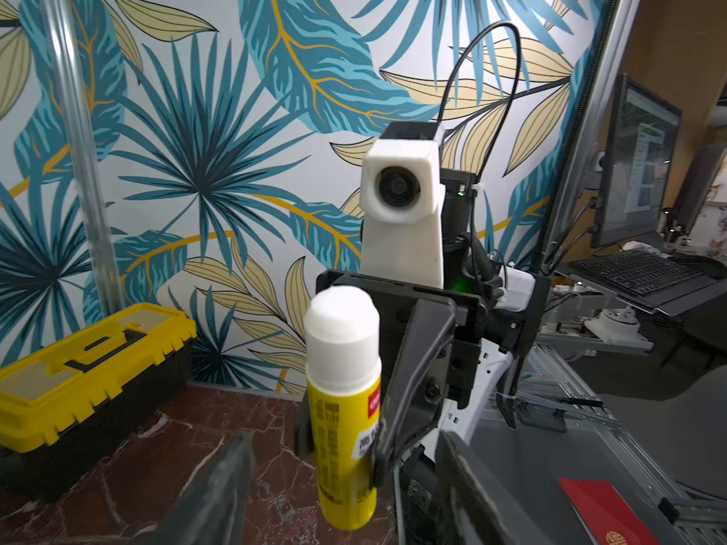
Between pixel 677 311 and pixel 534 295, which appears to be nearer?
pixel 534 295

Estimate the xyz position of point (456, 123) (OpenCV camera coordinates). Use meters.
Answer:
(0.181, -0.274, 0.615)

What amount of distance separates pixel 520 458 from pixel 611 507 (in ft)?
0.50

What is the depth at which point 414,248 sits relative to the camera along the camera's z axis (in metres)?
0.17

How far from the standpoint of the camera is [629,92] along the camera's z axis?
1.528 feet

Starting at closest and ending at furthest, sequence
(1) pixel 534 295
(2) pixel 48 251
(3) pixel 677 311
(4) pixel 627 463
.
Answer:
(1) pixel 534 295
(3) pixel 677 311
(2) pixel 48 251
(4) pixel 627 463

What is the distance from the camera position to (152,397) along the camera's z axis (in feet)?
2.11

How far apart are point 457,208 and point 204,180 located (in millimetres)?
611

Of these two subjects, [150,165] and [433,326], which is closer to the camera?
[433,326]

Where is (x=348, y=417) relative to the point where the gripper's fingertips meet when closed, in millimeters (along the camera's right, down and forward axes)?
(2, -8, -1)

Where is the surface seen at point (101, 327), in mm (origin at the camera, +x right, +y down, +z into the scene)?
(-562, 111, 614)

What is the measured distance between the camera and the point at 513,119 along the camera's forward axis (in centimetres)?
61.4

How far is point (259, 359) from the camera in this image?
0.80 m

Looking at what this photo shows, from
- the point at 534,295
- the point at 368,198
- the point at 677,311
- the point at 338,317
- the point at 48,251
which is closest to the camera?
the point at 338,317

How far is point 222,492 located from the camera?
0.07 meters

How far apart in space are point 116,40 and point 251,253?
468 millimetres

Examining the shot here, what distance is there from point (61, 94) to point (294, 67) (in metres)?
0.48

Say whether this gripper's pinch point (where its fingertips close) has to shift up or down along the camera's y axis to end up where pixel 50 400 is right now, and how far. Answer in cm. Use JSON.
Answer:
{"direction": "down", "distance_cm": 13.7}

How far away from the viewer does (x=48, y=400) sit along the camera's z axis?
0.44 m

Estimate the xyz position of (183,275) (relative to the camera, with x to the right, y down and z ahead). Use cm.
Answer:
(-44.9, 0.8, 72.8)

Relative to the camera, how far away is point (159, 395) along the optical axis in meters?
0.66

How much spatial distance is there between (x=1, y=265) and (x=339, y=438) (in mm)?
767

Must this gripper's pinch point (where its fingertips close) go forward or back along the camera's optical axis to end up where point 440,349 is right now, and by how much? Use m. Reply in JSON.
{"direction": "forward", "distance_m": 0.051}

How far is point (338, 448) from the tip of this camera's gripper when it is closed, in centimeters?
0.7

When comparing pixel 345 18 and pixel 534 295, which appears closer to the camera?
pixel 534 295

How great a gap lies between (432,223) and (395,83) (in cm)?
53.6

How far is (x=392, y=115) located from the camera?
607mm
